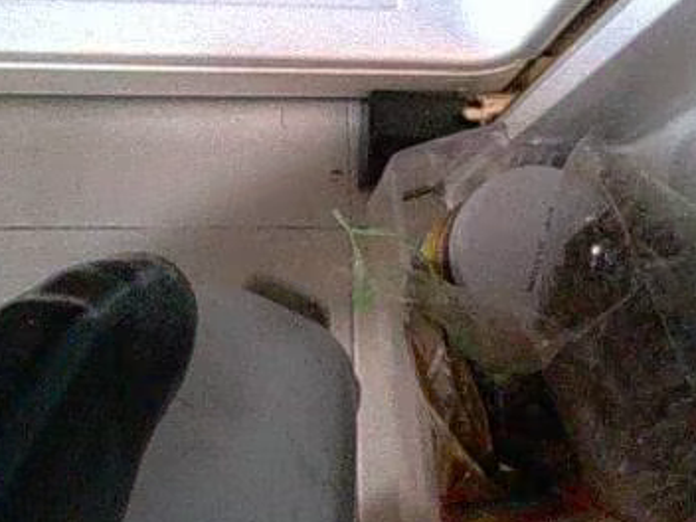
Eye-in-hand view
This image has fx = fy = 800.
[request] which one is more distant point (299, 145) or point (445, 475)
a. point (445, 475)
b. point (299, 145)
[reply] b
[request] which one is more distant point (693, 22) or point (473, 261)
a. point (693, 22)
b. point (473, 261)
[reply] b
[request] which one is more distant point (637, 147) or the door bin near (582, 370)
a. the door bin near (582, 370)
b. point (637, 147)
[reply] b
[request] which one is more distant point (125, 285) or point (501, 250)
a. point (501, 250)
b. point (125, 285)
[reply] a
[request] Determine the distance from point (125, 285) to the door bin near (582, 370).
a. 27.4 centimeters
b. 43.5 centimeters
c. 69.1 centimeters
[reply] a
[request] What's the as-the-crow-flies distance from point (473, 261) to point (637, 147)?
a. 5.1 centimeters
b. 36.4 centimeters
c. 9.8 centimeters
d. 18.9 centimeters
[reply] c
